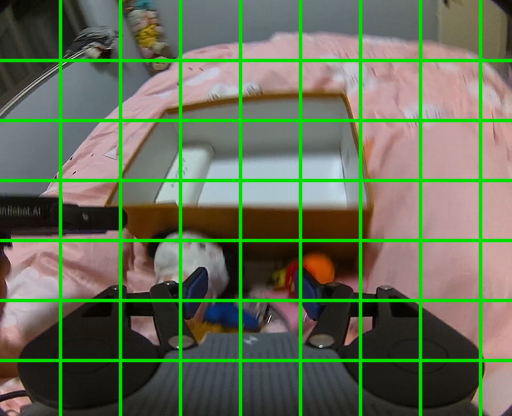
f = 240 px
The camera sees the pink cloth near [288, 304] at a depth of 21.9 centimetres.
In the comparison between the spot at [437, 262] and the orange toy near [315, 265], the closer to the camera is the spot at [437, 262].
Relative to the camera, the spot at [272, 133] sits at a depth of 38.7 centimetres.
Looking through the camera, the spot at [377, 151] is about 34.3 centimetres away.
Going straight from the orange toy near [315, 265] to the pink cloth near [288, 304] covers 4.6 centimetres.
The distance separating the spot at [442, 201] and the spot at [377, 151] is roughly 21.6 centimetres.
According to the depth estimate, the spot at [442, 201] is 15.3 centimetres from the camera.
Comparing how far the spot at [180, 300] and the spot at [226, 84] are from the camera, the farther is the spot at [226, 84].
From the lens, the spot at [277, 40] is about 55.4 centimetres away.
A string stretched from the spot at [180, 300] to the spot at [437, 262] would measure 17.0 centimetres.
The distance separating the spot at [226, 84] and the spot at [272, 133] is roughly 25.4 centimetres.
